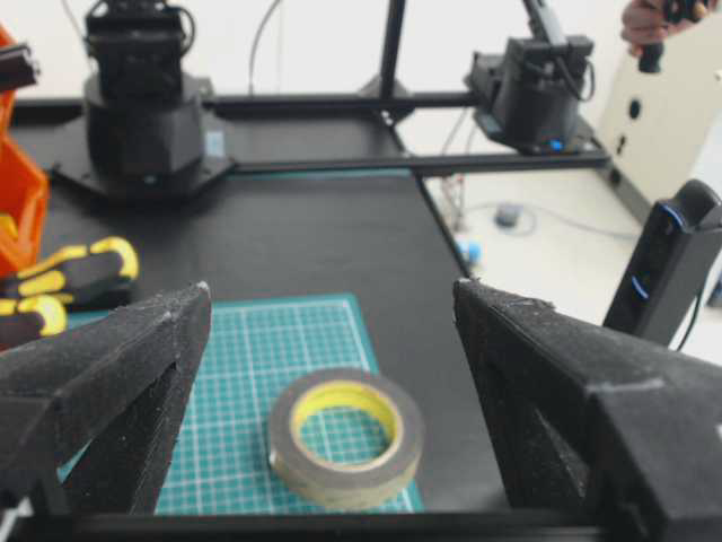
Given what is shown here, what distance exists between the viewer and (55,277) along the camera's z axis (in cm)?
41.3

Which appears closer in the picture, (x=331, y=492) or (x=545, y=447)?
(x=545, y=447)

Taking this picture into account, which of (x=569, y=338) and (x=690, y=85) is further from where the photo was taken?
(x=690, y=85)

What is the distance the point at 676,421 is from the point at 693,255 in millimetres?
373

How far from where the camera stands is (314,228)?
782mm

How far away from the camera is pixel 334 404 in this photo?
1.940 feet

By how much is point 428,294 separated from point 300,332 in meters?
0.14

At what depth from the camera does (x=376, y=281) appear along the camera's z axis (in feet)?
2.38

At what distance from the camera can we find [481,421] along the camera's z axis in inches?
23.63

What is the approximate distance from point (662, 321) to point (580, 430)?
39.4 cm

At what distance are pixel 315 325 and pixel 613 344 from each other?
1.847 feet

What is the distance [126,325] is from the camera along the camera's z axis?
0.13 m

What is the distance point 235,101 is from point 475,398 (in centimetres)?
54.1

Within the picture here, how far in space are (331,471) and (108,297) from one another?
28.3 centimetres

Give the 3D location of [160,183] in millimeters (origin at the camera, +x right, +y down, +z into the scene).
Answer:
(-203, -90, 782)

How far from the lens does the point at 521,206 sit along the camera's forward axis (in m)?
2.24

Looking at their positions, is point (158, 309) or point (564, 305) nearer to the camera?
point (158, 309)

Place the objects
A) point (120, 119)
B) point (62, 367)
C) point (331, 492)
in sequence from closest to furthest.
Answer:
point (62, 367) → point (331, 492) → point (120, 119)

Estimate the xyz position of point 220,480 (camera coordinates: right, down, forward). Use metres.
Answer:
(-0.093, 0.158, 0.530)

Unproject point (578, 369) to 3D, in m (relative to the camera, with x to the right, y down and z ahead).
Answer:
(0.032, 0.014, 0.100)

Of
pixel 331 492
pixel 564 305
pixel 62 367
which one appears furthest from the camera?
pixel 564 305

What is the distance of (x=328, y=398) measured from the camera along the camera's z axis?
58.4cm

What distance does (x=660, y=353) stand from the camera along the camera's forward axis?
10.5 centimetres
